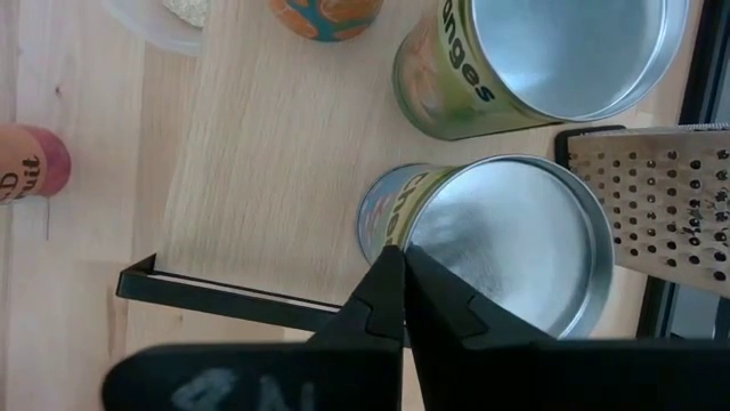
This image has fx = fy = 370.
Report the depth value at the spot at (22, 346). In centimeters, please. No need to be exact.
Roughly 32 cm

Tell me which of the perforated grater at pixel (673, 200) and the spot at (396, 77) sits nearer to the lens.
The spot at (396, 77)

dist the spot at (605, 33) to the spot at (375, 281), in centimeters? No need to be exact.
Roughly 10 cm

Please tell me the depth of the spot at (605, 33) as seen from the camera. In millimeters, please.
Roughly 108 mm

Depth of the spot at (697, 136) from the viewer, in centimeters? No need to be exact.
Roughly 24 cm

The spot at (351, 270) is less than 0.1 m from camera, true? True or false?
False

